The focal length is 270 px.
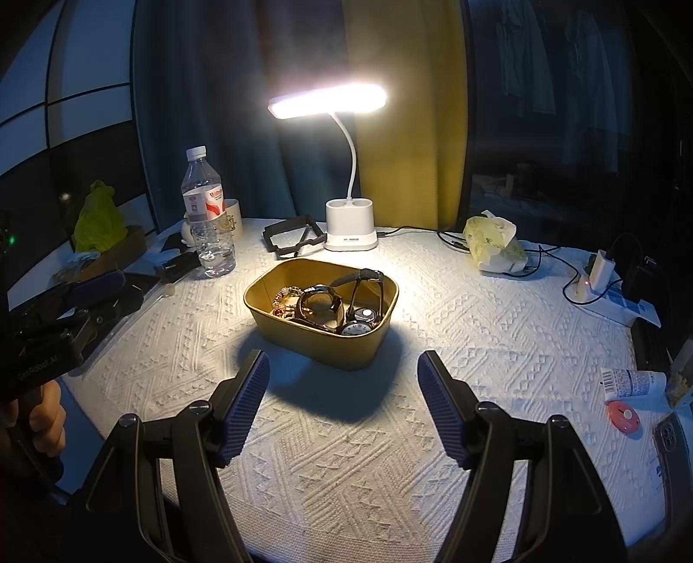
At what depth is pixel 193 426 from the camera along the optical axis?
6.3 cm

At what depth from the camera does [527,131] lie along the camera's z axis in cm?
38.3

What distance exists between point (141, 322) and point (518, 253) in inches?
24.38

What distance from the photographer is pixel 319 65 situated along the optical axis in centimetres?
39.0

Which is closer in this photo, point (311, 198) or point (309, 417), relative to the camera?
point (309, 417)

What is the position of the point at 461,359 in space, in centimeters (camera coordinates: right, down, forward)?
(12.8, 7.9, 26.2)

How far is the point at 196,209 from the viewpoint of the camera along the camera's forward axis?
357mm

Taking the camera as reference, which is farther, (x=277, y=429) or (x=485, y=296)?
(x=485, y=296)

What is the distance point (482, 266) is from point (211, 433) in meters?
0.420

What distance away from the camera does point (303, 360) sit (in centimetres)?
27.9

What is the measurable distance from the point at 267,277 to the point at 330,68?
1.408 feet

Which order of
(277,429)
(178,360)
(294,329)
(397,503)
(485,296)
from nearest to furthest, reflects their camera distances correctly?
1. (397,503)
2. (277,429)
3. (294,329)
4. (178,360)
5. (485,296)

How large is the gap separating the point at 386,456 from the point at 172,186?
31.97 inches

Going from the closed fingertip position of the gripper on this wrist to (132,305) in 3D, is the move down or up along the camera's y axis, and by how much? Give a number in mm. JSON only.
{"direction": "up", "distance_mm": 24}

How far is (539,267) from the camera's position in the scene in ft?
1.307

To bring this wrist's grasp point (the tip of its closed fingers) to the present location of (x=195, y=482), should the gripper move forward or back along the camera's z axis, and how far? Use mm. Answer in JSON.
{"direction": "back", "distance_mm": 86}

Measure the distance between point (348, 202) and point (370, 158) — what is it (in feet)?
0.332

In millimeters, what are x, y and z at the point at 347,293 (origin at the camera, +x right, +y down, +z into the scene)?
(5, 9, 347)

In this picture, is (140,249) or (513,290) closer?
(513,290)

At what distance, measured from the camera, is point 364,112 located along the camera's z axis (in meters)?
0.428

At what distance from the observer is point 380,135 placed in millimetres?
442

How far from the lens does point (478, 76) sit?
348 mm

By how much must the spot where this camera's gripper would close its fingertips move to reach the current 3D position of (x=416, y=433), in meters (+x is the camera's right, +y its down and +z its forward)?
(0.062, 0.091, 0.071)

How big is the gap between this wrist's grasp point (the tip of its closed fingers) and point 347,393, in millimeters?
131

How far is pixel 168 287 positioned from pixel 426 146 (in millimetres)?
526

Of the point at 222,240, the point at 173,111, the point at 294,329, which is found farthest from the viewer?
the point at 173,111

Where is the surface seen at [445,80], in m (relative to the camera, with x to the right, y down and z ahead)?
(0.171, -0.349, 0.324)
